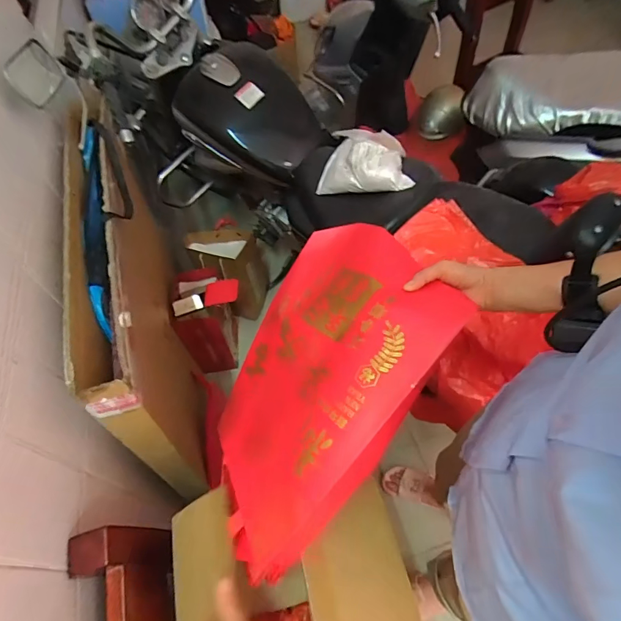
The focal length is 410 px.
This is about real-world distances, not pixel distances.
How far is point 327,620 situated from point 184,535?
0.776ft

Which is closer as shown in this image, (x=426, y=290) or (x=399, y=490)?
(x=426, y=290)

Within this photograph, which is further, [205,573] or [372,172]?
[372,172]

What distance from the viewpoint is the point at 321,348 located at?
1.940 feet

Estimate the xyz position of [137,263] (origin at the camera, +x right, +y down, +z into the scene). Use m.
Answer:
(-0.544, -0.149, 1.288)

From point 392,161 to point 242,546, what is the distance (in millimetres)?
939

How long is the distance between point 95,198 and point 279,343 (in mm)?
538

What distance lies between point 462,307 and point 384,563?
388mm

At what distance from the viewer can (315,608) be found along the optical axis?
54.2cm

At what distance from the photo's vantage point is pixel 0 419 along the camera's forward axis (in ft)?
1.72

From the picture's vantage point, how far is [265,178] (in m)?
1.30

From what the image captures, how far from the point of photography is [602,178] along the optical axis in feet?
2.78

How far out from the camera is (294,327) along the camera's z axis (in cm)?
65.6

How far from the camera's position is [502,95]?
1.40m

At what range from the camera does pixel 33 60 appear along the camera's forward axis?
0.98 m

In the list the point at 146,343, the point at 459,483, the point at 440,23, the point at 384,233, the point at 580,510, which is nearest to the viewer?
the point at 580,510

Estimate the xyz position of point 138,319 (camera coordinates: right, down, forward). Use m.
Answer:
(-0.507, 0.028, 1.206)

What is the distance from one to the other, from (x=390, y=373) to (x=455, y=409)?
0.46 meters

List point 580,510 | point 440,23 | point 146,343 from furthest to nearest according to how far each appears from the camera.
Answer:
1. point 440,23
2. point 146,343
3. point 580,510

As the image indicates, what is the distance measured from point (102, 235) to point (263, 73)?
2.419ft

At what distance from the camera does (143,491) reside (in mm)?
894

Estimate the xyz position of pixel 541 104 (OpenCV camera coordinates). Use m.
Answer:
(0.724, -0.644, 1.281)

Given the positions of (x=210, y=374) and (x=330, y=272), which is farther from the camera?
(x=210, y=374)
